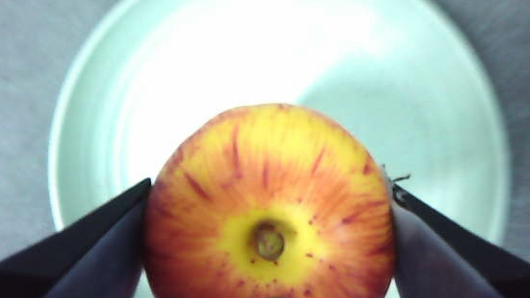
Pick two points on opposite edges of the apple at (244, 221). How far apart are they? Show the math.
Physical span ≈ 6.1 cm
Edge pixels: (145, 221), (390, 221)
Span in the image = 390 − 145 = 245 px
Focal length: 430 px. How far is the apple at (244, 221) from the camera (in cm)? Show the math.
Depth = focal length × physical span / span in the image = 430 × 6.1 / 245 = 10.7 cm
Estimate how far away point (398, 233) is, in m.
0.113
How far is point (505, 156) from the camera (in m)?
0.185
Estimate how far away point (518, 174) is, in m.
0.203
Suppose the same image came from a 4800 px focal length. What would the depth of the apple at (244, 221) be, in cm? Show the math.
Depth = focal length × physical span / span in the image = 4800 × 6.1 / 245 = 119.5 cm
